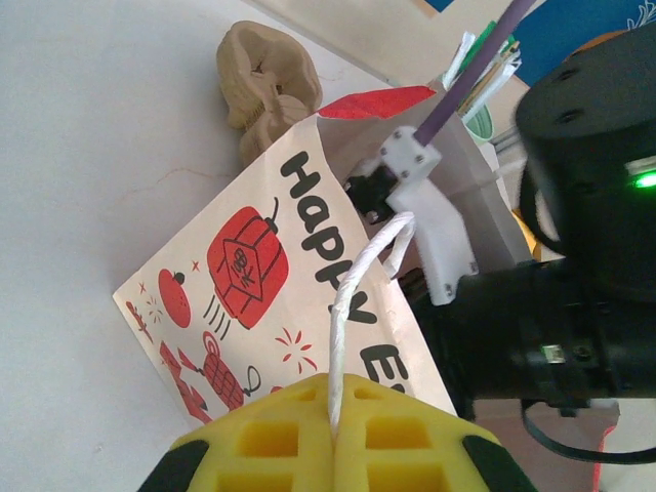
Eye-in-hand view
Prompt: Is the spot at pixel (242, 47) nearer to the camera than the spot at pixel (282, 80), or the other way round?
Response: the spot at pixel (242, 47)

Prompt: What distance separates the spot at pixel (600, 317) from the camera (cm)?
Response: about 13.6 cm

Prompt: Has the spot at pixel (226, 27) got more than 90 cm of space between it and the camera?
Response: no

Prompt: Does the spot at pixel (231, 125) sit beyond the 20 cm mark from the camera?
Response: yes

